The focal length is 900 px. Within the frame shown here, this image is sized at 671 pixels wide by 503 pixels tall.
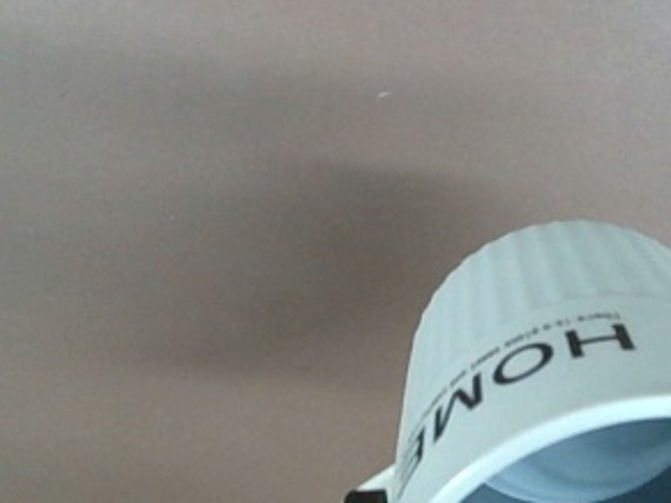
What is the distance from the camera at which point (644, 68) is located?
1.148ft

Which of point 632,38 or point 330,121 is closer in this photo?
point 632,38

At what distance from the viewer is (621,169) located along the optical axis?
0.363 meters

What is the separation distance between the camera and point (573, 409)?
4.57 inches

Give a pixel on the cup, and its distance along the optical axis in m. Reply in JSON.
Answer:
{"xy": [635, 439], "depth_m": 0.213}

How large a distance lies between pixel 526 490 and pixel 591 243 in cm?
7.3

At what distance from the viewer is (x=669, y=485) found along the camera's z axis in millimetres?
207

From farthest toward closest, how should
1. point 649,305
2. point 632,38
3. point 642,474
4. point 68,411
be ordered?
point 68,411, point 632,38, point 642,474, point 649,305

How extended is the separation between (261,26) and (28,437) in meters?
0.231

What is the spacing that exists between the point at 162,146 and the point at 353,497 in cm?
27.3

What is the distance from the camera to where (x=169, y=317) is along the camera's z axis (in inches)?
16.77

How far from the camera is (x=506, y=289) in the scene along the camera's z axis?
0.533 feet

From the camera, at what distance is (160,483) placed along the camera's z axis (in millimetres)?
450

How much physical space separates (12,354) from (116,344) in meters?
0.052

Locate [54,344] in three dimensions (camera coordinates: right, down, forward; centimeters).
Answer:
(-13.1, 4.3, 44.3)

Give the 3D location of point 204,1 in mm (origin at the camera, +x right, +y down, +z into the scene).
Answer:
(-55, -106, 384)

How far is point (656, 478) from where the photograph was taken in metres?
0.213

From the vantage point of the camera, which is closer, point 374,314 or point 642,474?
point 642,474
